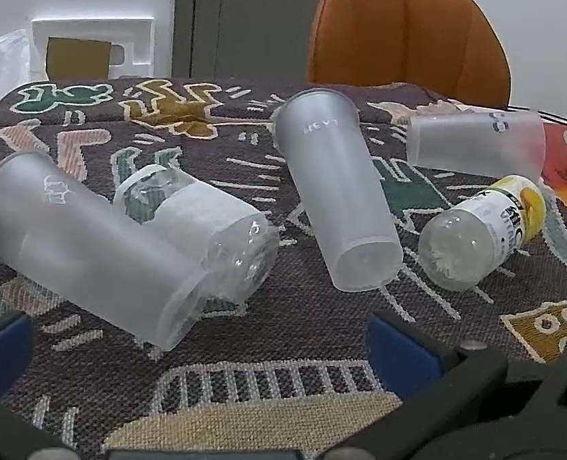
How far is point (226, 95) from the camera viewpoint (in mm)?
635

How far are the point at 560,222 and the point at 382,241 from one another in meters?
0.253

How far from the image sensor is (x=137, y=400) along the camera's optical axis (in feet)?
0.869

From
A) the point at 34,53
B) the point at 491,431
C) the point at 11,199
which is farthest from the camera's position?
the point at 34,53

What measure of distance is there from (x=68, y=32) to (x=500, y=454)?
74.24 inches

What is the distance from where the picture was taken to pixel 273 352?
0.313m

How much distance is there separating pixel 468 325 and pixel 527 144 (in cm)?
24.8

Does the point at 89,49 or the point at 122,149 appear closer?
the point at 122,149

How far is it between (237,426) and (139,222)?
0.144 metres

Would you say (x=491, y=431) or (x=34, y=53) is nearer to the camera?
(x=491, y=431)

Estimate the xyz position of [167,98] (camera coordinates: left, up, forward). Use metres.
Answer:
(0.140, 0.162, 0.593)

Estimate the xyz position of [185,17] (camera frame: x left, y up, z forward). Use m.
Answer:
(0.346, 0.781, 1.712)

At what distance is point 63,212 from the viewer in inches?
11.25

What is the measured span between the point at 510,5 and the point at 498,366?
148.0 centimetres

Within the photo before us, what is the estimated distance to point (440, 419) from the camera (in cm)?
7.4

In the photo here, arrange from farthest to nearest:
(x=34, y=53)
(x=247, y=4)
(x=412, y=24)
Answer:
(x=247, y=4)
(x=34, y=53)
(x=412, y=24)

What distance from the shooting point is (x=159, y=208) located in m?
0.318

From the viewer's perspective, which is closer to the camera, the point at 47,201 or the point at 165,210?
the point at 47,201

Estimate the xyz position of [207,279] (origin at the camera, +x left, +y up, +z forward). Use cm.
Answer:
(4.5, -3.0, 29.6)

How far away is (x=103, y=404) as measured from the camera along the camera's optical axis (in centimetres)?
25.6

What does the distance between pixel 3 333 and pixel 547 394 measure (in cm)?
11.9

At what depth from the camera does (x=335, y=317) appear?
1.134ft

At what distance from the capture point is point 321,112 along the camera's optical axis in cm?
43.4
